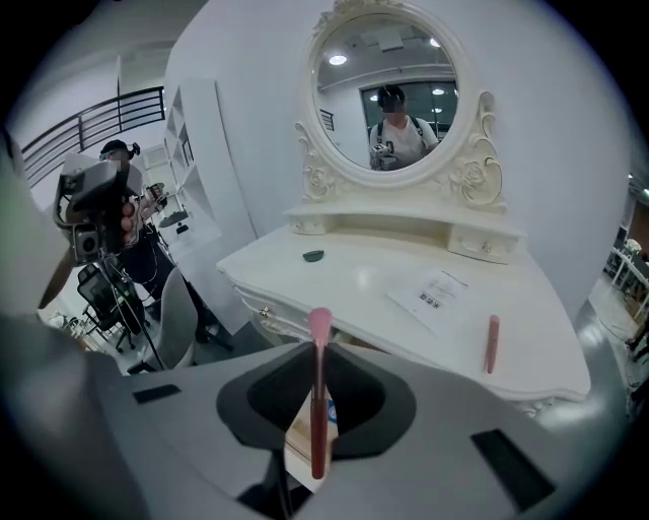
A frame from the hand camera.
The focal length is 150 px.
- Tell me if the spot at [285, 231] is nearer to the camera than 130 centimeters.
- yes
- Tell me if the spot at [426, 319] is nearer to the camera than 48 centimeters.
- yes
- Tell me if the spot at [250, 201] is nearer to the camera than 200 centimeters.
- yes
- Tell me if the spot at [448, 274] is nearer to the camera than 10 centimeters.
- no
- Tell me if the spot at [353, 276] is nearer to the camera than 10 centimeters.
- no
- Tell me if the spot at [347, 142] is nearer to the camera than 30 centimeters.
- no
